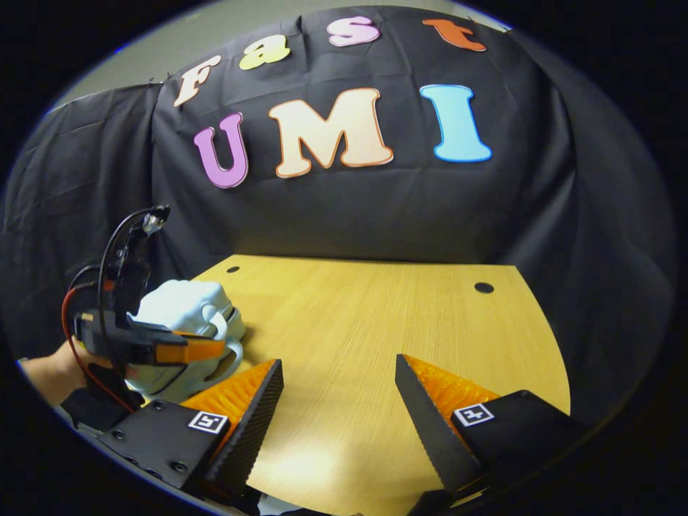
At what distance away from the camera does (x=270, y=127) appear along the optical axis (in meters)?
0.643

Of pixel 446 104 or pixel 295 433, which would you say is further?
pixel 446 104

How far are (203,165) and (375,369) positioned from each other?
3.233 ft

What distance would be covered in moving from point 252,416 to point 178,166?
1150 mm

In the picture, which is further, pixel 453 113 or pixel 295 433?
pixel 453 113

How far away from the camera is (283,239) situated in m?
0.830

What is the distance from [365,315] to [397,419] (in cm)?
28.5

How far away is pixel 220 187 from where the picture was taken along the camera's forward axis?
2.558ft

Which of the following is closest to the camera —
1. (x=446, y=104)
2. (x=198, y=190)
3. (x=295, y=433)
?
(x=295, y=433)

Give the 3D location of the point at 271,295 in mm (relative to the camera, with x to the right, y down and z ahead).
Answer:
(-207, 122, 626)

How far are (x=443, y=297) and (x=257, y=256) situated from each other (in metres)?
0.724

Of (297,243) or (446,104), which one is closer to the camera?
(446,104)

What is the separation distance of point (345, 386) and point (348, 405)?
0.042 metres

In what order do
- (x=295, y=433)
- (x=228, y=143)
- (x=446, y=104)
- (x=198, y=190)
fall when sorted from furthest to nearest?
(x=198, y=190) → (x=228, y=143) → (x=446, y=104) → (x=295, y=433)

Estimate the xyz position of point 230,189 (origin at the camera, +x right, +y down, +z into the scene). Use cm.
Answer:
(-43.5, -30.4, 77.7)

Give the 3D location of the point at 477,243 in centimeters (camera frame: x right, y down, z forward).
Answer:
(43.3, -5.6, 65.6)

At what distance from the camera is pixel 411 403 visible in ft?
0.334

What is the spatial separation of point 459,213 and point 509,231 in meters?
0.202

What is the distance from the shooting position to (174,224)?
929mm

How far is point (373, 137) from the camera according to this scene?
60.9 cm

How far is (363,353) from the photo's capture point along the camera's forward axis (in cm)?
40.3

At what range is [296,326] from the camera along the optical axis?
19.58 inches

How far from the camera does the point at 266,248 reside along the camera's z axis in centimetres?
87.3
